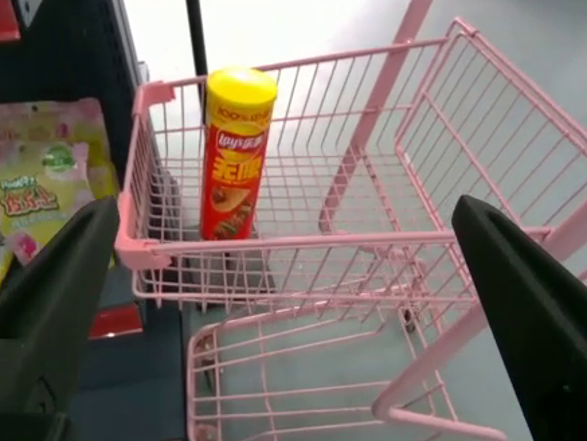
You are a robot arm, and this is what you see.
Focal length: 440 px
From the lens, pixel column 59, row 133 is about 57.8 cm away.
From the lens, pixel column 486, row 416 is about 102.2 cm away.
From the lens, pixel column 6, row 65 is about 60.1 cm away.
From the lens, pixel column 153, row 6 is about 233.3 cm away.
